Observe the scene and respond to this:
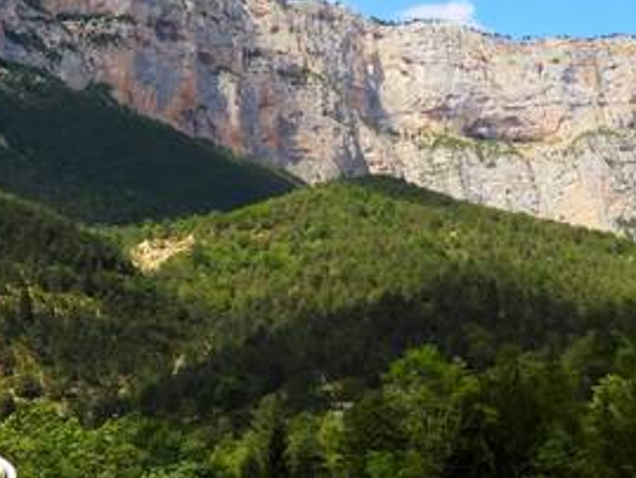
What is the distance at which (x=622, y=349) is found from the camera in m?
78.2

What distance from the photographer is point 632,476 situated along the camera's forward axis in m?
30.5

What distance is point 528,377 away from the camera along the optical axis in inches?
1342

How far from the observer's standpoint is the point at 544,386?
33310 millimetres

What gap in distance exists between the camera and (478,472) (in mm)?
32123
